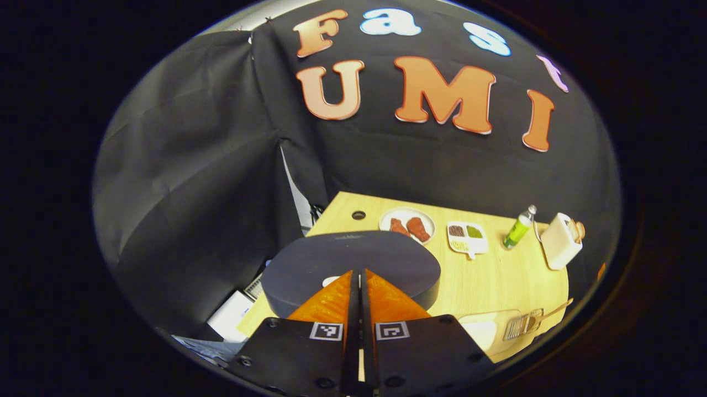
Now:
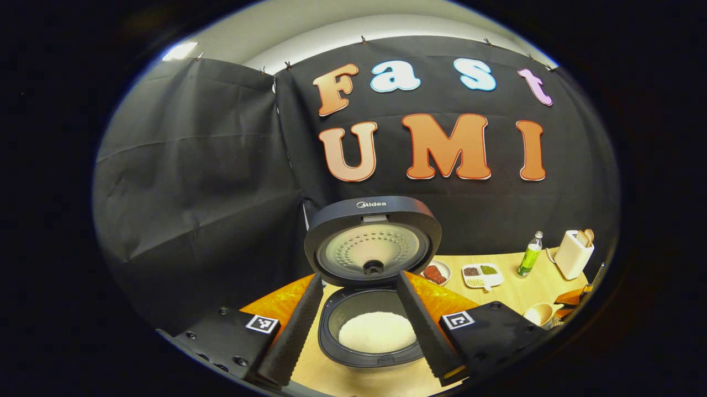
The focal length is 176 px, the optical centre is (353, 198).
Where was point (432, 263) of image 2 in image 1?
[416, 215]
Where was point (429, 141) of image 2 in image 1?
[425, 84]
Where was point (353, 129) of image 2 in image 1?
[336, 67]
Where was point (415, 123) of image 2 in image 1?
[409, 64]
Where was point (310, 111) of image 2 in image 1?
[288, 55]
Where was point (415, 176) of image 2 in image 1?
[405, 118]
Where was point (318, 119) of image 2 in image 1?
[297, 60]
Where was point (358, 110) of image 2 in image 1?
[343, 50]
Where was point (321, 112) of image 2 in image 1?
[300, 53]
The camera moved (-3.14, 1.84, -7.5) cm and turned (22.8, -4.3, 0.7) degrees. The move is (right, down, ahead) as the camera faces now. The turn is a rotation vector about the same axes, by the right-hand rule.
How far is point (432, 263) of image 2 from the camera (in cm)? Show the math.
In image 1: (416, 215)
Lens distortion: too large to triangulate
Depth ≈ 66.4 cm
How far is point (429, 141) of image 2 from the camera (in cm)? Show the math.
In image 1: (425, 84)
Lens distortion: too large to triangulate
Depth ≈ 65.8 cm
